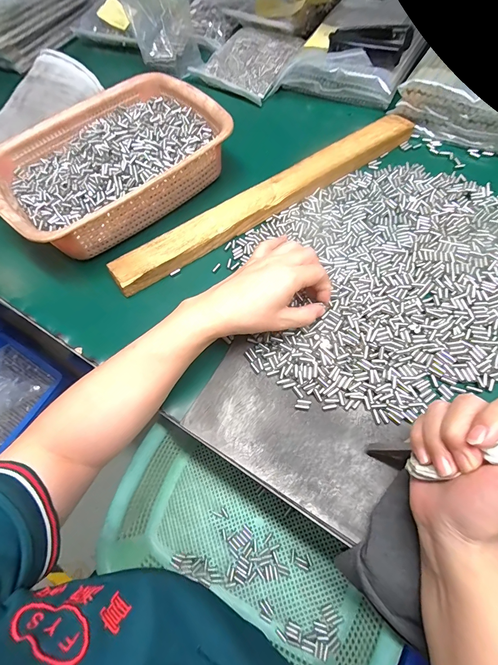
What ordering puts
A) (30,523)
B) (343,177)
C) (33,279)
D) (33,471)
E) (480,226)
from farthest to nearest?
(33,279) > (343,177) > (480,226) > (33,471) > (30,523)

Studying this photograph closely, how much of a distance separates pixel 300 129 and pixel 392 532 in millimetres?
621

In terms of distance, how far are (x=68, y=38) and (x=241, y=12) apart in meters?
0.358

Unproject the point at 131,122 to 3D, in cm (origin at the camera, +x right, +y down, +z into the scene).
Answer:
(-15.2, -27.0, 41.0)

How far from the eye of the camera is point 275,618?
0.346m

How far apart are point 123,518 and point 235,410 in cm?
18.3

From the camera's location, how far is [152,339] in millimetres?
283

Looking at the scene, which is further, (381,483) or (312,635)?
(312,635)

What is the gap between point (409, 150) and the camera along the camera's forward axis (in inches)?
17.28

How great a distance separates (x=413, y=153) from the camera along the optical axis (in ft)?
1.422

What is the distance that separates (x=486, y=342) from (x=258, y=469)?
0.814 feet

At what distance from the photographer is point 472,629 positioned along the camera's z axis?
0.606 feet

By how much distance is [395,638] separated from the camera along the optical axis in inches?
10.84

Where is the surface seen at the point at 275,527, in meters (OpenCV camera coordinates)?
(0.032, 0.235, 0.384)

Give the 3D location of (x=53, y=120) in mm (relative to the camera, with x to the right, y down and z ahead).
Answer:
(-261, -282, 426)

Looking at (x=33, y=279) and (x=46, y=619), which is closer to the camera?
(x=46, y=619)

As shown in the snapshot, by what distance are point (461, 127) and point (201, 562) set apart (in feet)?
2.069

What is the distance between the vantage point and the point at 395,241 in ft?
1.218

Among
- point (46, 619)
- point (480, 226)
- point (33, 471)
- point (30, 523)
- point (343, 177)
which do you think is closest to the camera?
point (46, 619)

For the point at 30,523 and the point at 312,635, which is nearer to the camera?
the point at 30,523

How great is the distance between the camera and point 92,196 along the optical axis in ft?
1.265

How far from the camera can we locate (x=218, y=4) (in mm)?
583

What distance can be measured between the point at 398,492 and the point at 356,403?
77mm
